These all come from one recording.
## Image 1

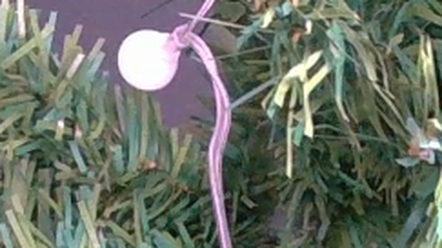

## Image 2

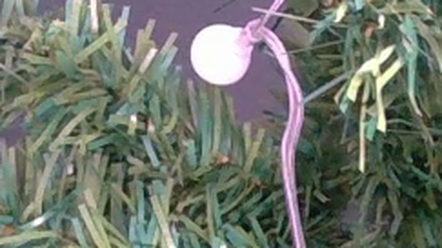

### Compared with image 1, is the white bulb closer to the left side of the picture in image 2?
no

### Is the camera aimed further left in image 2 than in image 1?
yes

